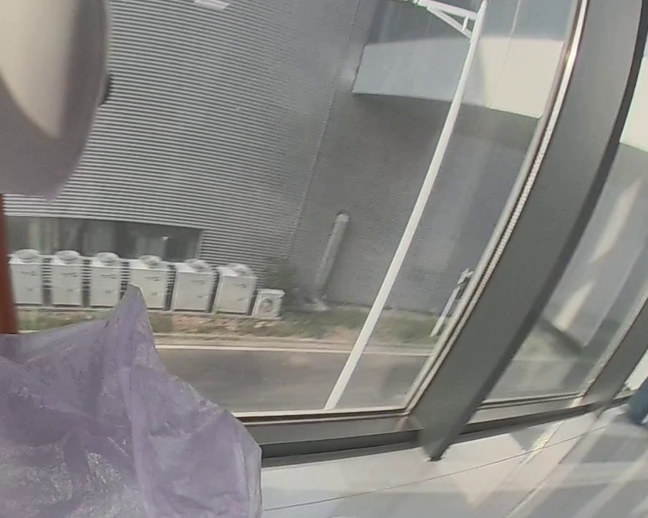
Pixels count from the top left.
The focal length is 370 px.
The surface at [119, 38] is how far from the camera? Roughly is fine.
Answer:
approx. 44 centimetres
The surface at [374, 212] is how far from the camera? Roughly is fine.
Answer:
approx. 75 centimetres
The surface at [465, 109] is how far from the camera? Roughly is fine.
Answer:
approx. 77 centimetres
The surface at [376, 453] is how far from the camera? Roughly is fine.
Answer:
approx. 95 centimetres
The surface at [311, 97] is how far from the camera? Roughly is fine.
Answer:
approx. 61 centimetres
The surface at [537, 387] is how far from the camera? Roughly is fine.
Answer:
approx. 151 centimetres
